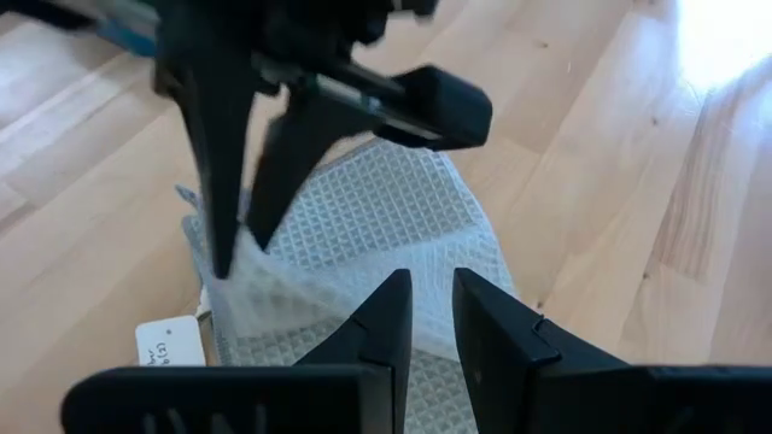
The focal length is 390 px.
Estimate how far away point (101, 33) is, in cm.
35.5
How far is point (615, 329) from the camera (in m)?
0.236
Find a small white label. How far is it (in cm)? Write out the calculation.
Location: (170, 347)
Edge pixels: (138, 347), (200, 339)
Span in the image = sqrt((200 - 138)^2 + (347 - 339)^2) = 63 px
Actual span: about 3.6 cm
Depth = focal length * actual span / span in the image = 390 * 3.6 / 63 = 22.3 cm
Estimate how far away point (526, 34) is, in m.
0.372
